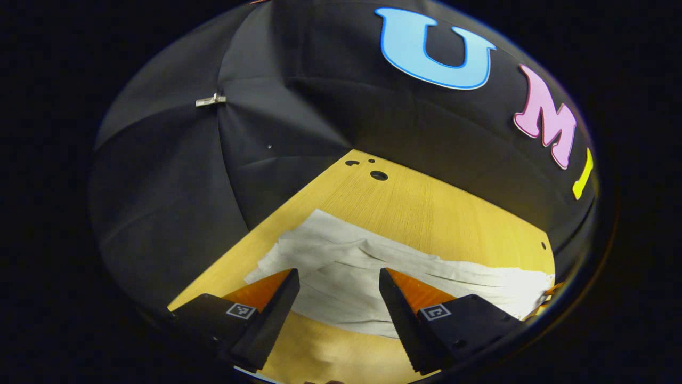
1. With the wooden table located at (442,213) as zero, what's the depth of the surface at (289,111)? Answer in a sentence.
The distance from the camera to the surface at (289,111) exceeds that to the wooden table located at (442,213) by 13.8 cm.
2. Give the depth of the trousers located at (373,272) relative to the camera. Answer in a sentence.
From the viewpoint of this photo, the trousers located at (373,272) is 21.7 cm away.
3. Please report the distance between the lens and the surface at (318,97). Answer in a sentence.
Looking through the camera, the surface at (318,97) is about 46.9 cm away.
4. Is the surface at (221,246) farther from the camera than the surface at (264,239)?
Yes.
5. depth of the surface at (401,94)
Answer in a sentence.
The camera sees the surface at (401,94) at a depth of 37.5 cm.
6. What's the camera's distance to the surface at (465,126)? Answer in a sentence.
The z-distance from the camera to the surface at (465,126) is 34.9 cm.
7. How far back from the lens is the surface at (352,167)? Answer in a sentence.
The surface at (352,167) lies at roughly 47.8 cm from the camera.
